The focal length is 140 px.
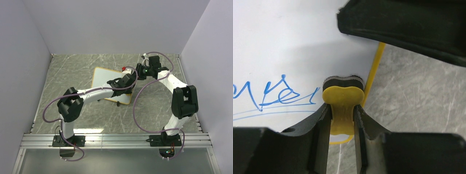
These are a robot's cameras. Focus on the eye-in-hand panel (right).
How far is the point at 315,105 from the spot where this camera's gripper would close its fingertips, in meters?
0.031

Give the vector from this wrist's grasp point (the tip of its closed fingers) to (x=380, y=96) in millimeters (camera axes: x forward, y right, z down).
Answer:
(114, 64, -1)

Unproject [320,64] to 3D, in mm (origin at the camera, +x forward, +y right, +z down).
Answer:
(120, -24, -20)

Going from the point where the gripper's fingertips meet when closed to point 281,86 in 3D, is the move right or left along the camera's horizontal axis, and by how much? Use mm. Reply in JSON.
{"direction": "left", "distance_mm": 56}

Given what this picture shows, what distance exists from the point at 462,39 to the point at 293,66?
0.111 m

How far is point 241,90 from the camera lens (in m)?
0.126

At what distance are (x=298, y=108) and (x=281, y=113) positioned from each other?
0.020m

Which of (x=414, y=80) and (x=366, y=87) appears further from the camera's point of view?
(x=414, y=80)

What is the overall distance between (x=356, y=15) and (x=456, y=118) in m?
0.340

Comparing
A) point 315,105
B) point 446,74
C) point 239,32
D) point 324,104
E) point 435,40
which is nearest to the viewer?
point 435,40

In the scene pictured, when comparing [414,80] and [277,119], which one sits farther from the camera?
[414,80]

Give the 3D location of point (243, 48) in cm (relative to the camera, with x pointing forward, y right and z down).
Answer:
(10.0, -7.5, -2.9)

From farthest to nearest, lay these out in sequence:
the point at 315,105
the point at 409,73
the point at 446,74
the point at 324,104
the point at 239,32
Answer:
1. the point at 446,74
2. the point at 409,73
3. the point at 315,105
4. the point at 324,104
5. the point at 239,32

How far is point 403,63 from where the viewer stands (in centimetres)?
26.7

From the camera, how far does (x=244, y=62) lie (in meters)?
0.108

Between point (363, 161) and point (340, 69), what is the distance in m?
0.082

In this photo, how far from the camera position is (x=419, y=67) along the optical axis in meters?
0.276

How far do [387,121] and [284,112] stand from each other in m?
0.189

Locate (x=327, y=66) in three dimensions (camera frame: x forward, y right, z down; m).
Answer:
(0.122, -0.018, -0.019)

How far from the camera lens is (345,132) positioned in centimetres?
15.2

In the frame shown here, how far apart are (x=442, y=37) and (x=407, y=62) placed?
21.2 cm

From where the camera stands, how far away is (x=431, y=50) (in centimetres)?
6.8

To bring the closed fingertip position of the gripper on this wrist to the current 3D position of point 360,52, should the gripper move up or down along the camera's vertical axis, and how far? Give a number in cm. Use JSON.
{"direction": "up", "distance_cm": 4.7}

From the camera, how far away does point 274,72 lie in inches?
4.66

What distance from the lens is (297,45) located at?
106 millimetres

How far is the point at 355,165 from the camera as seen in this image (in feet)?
0.872

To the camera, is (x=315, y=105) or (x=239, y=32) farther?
(x=315, y=105)
